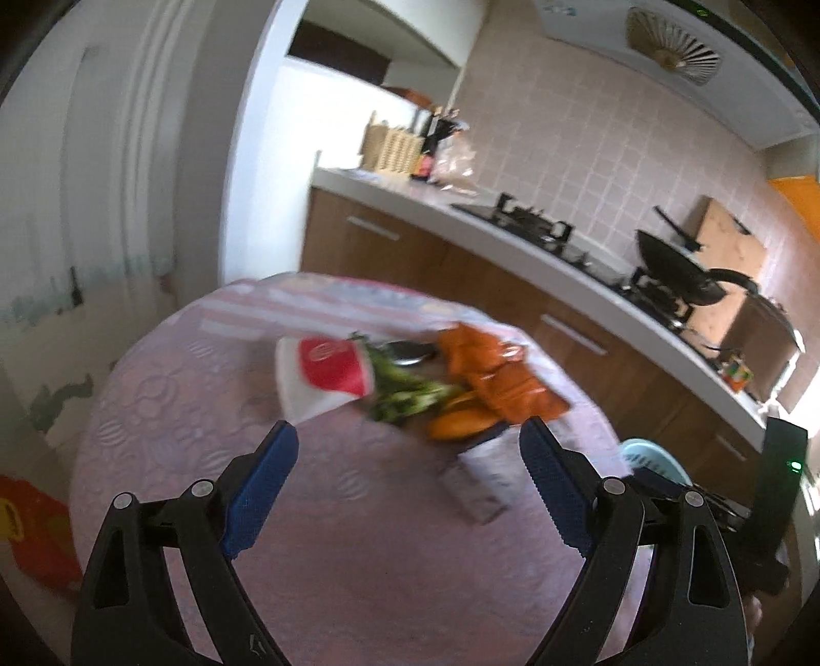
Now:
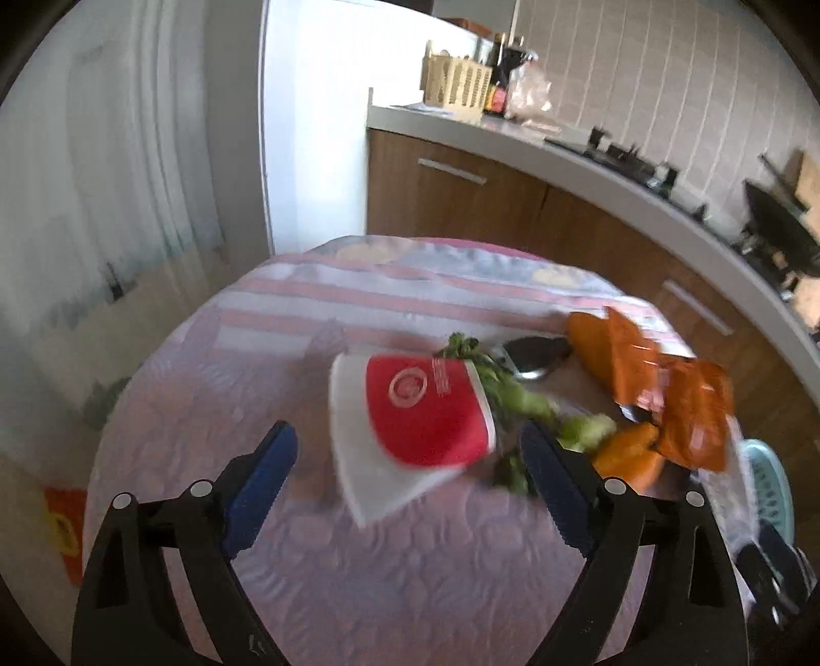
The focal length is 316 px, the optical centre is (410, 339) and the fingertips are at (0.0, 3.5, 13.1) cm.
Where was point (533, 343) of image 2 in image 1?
[409, 345]
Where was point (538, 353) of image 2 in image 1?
[413, 350]
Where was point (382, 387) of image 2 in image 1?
[307, 351]
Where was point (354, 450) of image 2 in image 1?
[289, 381]
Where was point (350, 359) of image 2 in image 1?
[289, 339]
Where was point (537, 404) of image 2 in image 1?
[404, 376]
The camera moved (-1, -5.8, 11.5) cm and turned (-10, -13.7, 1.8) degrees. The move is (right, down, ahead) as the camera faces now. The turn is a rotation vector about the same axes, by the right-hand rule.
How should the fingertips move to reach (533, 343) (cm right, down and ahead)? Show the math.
In image 1: (409, 345)
Lens distortion: small
Without the rotation = (409, 345) rotated by (10, 13.7, -1.8) degrees = (486, 287)
Disparity in y = 287 - 343 = -56 px
Pixels from centre = 287 - 339 = -52 px
Depth = (focal length · move down - pixels from centre · move ahead) / disparity = (316 · (-5.8) - (-52) · 11.5) / (-56) = (-1832.8 - (-598)) / (-56) = -1234.8 / (-56) = 22.1 cm
Right of the camera ≈ 9.0 cm
Down from the camera ≈ 0.3 cm
From the fingertips = (right, down, depth) - fingertips = (9.0, 0.3, 22.1) - (0.0, 3.5, 13.1) = (9.0, -3.2, 9.0) cm
Is that point where the fingertips would close? no
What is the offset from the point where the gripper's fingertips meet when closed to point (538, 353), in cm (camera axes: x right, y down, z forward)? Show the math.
In image 1: (413, 350)
Lens distortion: small
Without the rotation = (413, 350) rotated by (10, 13.7, -1.8) degrees = (490, 292)
Disparity in y = 292 - 353 = -61 px
Pixels from centre = 292 - 339 = -47 px
Depth = (focal length · move down - pixels from centre · move ahead) / disparity = (316 · (-5.8) - (-47) · 11.5) / (-61) = (-1832.8 - (-540.5)) / (-61) = -1292.3 / (-61) = 21.2 cm
Right of the camera ≈ 9.1 cm
Down from the camera ≈ 1.0 cm
From the fingertips = (right, down, depth) - fingertips = (9.1, 1.0, 21.2) - (0.0, 3.5, 13.1) = (9.1, -2.5, 8.1) cm
Is that point where the fingertips would close? no
